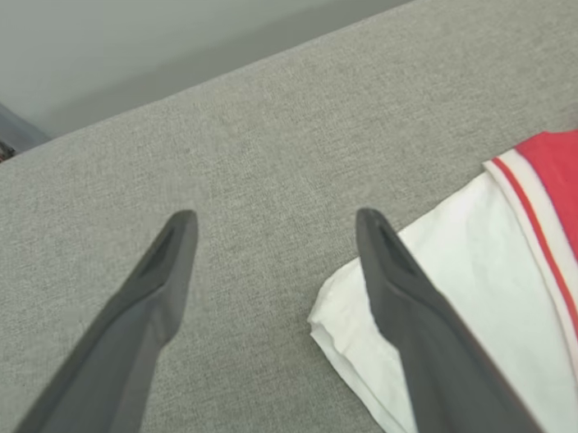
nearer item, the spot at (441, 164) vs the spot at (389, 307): The spot at (389, 307)
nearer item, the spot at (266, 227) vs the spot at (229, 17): The spot at (266, 227)
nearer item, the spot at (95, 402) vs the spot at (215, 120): The spot at (95, 402)
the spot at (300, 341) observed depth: 7.7 inches
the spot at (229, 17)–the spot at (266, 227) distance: 13.4 inches
